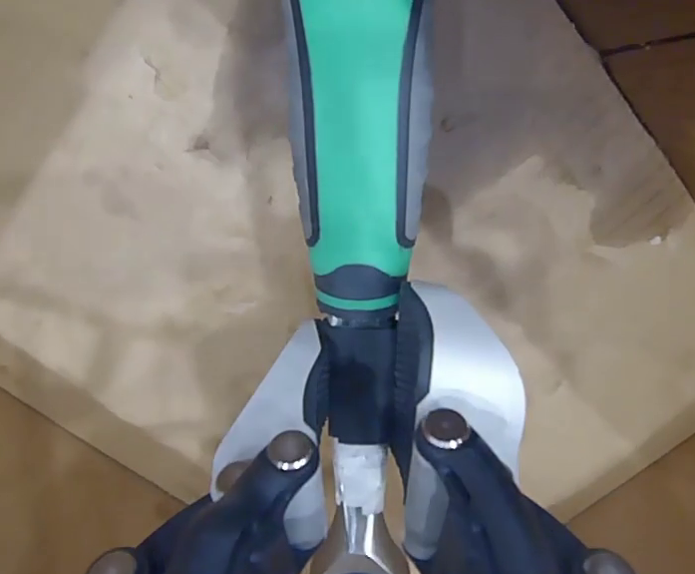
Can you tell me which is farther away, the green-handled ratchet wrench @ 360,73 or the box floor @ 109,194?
The box floor

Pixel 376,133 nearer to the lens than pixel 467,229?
Yes

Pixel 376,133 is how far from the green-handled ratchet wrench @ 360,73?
1.2 cm

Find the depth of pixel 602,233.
15.1 cm

